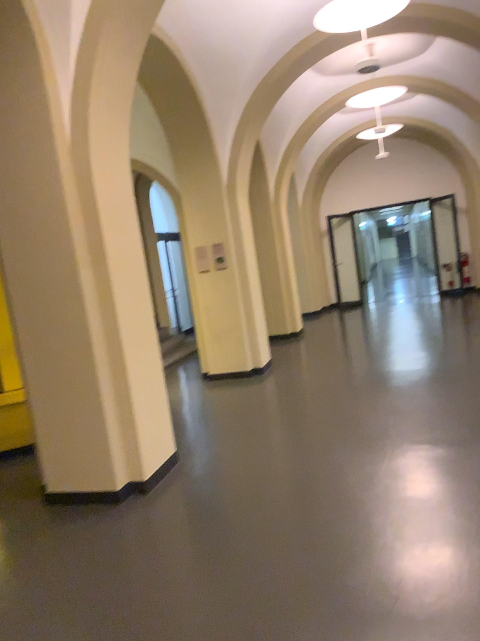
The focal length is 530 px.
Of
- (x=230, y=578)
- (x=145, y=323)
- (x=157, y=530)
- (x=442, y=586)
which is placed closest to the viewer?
(x=442, y=586)

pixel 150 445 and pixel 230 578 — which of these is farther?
pixel 150 445

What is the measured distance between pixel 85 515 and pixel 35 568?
21.7 inches

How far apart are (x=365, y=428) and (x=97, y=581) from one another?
2.32 metres

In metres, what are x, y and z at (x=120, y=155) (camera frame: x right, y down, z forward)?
(-0.81, -1.08, 3.63)

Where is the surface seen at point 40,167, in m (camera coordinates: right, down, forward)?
(-1.25, -0.91, 3.35)

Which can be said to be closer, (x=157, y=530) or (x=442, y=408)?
(x=157, y=530)

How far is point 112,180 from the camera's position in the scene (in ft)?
11.7

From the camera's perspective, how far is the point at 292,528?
2814 millimetres

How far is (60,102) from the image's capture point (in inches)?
131

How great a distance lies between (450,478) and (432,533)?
2.09 ft

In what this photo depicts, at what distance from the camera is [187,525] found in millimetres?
3006

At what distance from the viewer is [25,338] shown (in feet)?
11.8

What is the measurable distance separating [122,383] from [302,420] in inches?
67.8

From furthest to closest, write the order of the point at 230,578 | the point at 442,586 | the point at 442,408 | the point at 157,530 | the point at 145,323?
the point at 442,408
the point at 145,323
the point at 157,530
the point at 230,578
the point at 442,586

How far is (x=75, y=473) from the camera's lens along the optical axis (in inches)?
142

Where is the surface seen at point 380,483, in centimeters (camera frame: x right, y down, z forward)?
(84, 101, 319)

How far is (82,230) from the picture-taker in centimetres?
340

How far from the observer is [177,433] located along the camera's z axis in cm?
454

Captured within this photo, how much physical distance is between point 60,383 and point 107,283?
743 mm

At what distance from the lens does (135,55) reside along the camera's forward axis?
3455 mm

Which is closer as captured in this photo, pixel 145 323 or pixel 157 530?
pixel 157 530

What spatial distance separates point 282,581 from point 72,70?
309 centimetres
